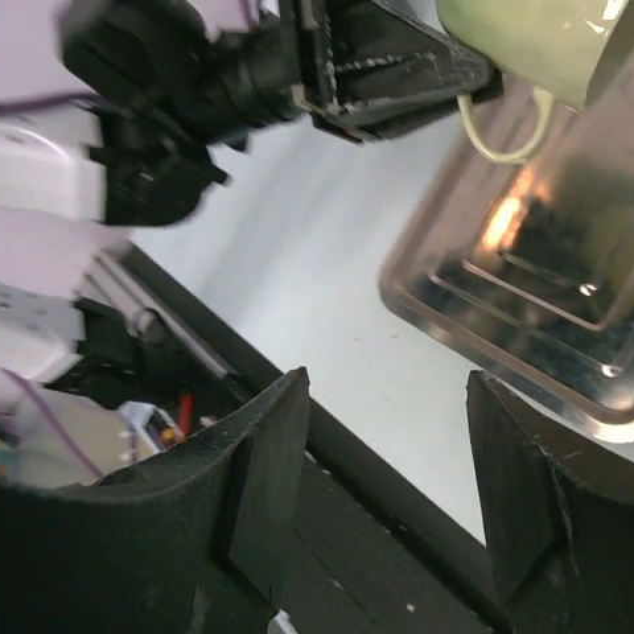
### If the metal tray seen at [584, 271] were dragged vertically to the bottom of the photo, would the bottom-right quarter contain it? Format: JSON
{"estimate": "yes"}

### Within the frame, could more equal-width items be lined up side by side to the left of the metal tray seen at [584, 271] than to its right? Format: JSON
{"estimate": "yes"}

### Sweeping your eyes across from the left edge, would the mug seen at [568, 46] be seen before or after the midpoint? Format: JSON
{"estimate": "after"}

